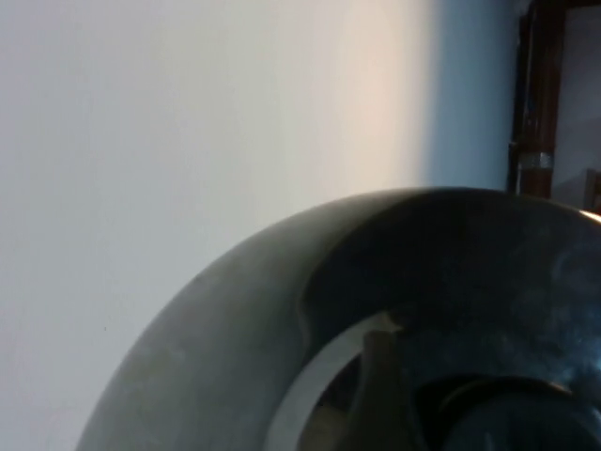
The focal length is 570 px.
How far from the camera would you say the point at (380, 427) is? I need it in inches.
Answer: ~3.0 in
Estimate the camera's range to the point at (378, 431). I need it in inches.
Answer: ~3.0 in
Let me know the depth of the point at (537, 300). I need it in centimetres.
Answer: ~12.7 cm
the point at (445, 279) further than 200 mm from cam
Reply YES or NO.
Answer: NO
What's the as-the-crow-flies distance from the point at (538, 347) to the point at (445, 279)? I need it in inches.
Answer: ~1.0 in
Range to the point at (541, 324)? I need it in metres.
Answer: ~0.125 m
